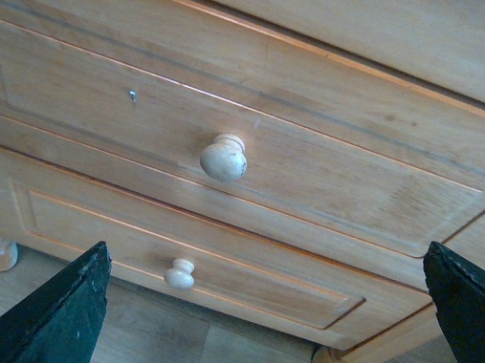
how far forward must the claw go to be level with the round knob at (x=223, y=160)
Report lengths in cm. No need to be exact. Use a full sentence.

The forward offset of the round knob at (x=223, y=160) from the gripper's fingertips along the gripper's pointing direction is 9 cm.

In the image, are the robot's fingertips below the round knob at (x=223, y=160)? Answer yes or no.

Yes.

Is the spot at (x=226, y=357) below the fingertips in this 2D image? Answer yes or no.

Yes.

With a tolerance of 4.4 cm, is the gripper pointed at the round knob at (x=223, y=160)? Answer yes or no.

yes

